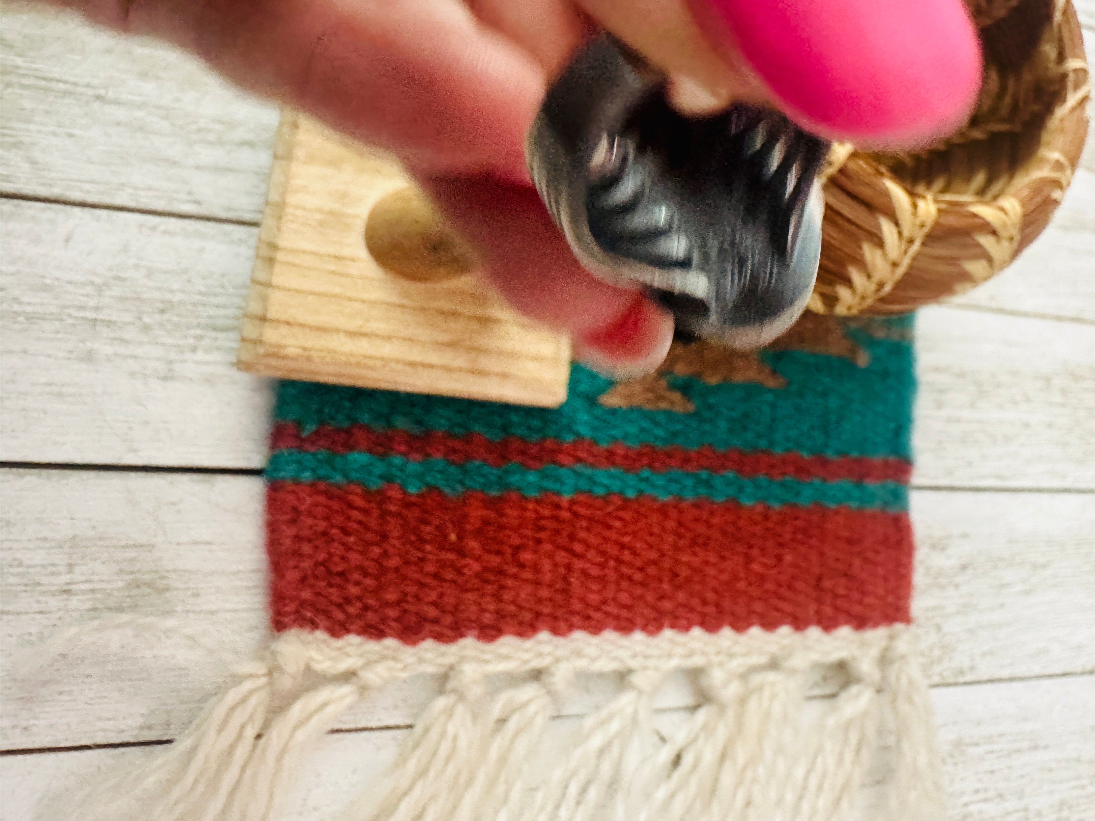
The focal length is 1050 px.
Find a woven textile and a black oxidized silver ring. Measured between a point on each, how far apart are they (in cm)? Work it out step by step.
Woven textile: at (596, 509), depth ≈ 16.8 cm
Black oxidized silver ring: at (681, 197), depth ≈ 8.4 cm
Gap across the image ≈ 3.3 cm
Depth gap = 16.8 - 8.4 = 8.4 cm
Total distance = √(gap across the image² + depth gap²) = √(3.3² + 8.4²) = 9.0 cm
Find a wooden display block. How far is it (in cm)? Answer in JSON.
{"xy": [372, 298], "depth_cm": 14.6}
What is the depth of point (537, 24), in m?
0.079
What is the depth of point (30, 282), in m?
0.153
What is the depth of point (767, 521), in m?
0.179
